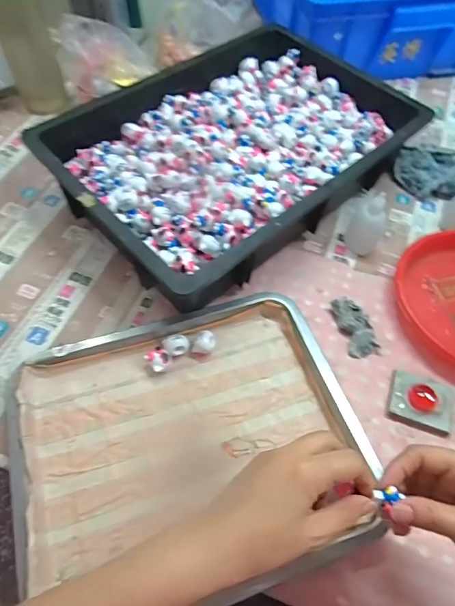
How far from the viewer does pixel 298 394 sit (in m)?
0.434

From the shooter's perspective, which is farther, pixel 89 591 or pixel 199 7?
pixel 199 7

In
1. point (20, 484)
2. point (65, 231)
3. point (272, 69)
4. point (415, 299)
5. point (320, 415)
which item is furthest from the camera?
point (272, 69)

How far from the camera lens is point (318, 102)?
2.046 feet

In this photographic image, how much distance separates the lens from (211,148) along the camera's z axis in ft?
1.746

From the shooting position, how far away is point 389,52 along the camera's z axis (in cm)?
69.2

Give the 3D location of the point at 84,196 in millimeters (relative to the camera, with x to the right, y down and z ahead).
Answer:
(-153, -114, 449)

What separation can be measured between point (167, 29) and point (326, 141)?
1.158 feet

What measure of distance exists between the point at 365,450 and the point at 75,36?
2.050ft

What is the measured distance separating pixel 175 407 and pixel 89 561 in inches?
5.89

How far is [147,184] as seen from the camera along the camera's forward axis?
509mm

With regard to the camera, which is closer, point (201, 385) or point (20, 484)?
point (20, 484)

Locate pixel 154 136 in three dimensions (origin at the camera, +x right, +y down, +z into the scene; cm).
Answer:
(-9.7, -22.0, 55.4)

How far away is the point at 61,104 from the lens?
0.633 m

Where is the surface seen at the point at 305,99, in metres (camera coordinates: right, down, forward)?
(0.114, -0.298, 0.615)

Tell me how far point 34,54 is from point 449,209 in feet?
1.994

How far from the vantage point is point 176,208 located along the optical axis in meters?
0.483

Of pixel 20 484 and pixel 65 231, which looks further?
pixel 65 231

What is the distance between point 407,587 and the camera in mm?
350

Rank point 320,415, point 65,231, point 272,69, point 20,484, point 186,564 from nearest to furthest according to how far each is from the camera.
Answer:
point 186,564, point 20,484, point 320,415, point 65,231, point 272,69

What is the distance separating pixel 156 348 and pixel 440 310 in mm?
328

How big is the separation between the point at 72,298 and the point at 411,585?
1.435 feet

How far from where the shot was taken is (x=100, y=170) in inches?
20.92
